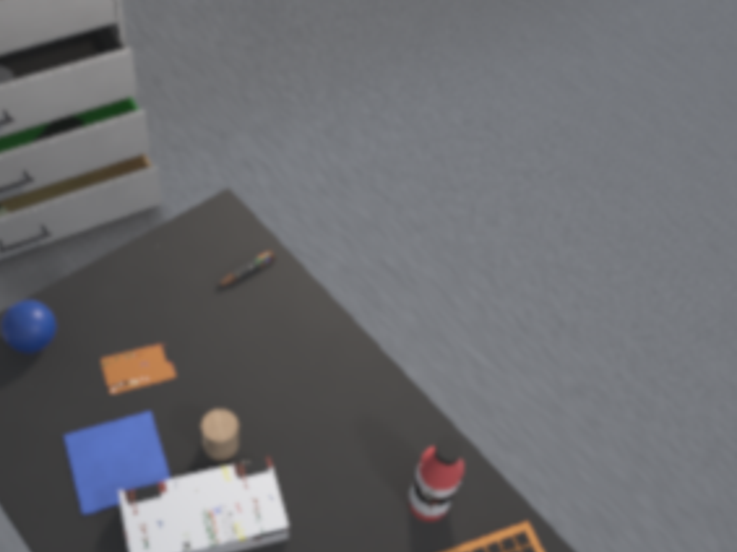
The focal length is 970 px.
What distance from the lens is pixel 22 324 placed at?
1196 millimetres

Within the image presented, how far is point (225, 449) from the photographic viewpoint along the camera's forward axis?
1.163m

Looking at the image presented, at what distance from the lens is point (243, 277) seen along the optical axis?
4.398ft

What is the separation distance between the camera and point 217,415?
1.163 m

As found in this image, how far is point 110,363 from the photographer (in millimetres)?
1247

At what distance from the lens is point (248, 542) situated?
1.108 m

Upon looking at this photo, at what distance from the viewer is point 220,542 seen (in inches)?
42.70
